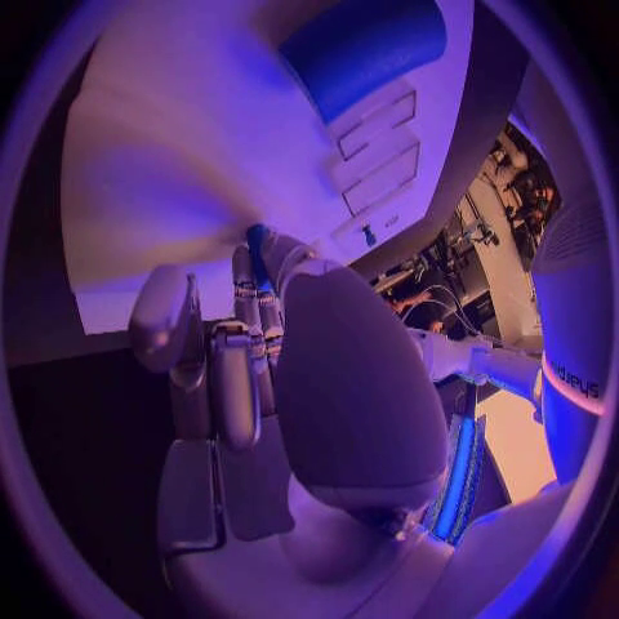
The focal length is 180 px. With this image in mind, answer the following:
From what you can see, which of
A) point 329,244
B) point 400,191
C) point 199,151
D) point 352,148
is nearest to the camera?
point 199,151

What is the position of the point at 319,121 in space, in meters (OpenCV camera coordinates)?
(0.008, -0.085, 0.077)

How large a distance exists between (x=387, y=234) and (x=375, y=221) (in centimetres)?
8.9

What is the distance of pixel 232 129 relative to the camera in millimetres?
63

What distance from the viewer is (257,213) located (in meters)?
0.123

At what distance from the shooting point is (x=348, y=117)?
0.077m

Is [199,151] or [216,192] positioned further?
[216,192]

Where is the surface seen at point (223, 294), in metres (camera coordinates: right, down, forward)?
(-0.106, -0.015, 0.212)

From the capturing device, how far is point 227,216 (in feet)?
0.360

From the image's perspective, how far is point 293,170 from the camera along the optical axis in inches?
4.04

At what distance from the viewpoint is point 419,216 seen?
0.867ft

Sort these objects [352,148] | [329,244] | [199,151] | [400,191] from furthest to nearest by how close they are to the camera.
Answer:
1. [329,244]
2. [400,191]
3. [352,148]
4. [199,151]

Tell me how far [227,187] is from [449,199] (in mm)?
389

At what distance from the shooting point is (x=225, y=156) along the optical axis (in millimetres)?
73

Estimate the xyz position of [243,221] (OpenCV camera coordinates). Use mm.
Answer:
(-47, -54, 122)

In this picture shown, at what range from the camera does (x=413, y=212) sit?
9.31 inches

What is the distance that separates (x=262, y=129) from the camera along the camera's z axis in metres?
0.070

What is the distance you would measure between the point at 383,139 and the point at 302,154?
0.054 m

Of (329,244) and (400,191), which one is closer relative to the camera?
(400,191)

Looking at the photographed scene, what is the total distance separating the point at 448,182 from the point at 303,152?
0.830 ft

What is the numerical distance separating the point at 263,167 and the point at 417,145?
106 mm

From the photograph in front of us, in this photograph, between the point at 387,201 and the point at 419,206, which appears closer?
the point at 387,201
